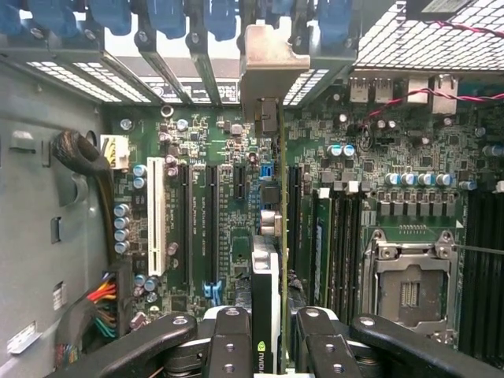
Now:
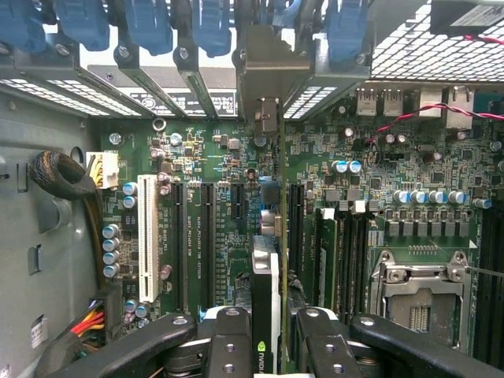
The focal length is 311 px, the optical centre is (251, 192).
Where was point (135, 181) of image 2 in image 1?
[145, 163]
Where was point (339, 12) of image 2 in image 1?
[328, 3]
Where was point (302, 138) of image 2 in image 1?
[300, 124]
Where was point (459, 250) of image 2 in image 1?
[446, 230]
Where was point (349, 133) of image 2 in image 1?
[343, 119]
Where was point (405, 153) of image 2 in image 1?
[396, 138]
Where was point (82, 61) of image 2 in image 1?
[106, 44]
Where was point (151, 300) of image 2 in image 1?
[159, 274]
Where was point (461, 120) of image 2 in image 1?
[446, 105]
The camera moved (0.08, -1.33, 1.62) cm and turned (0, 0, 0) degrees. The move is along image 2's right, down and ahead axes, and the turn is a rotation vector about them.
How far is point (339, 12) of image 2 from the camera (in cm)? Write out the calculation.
In image 1: (328, 3)
Lens distortion: small
Corrected for the turn = (328, 3) rotated by (0, 0, 0) degrees = (328, 3)
Shift in x = 328 - 339 = -11 px
Pixels from centre = 328 - 251 = 77 px
Depth = (focal length × move right - pixels from centre × move ahead) / shift = (311 × 0.08 - 77 × 1.62) / (-11) = (24.88 - 124.74) / (-11) = -99.86 / (-11) = 9.1 cm
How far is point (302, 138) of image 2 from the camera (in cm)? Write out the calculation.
In image 1: (300, 124)
Lens distortion: small
Corrected for the turn = (300, 124) rotated by (0, 0, 0) degrees = (300, 124)
Shift in y = 124 - 138 = -14 px
Pixels from centre = 124 - 192 = -68 px
Depth = (focal length × move down - pixels from centre × move ahead) / shift = (311 × (-1.33) - (-68) × 1.62) / (-14) = (-413.63 - (-110.16)) / (-14) = -303.47 / (-14) = 21.7 cm
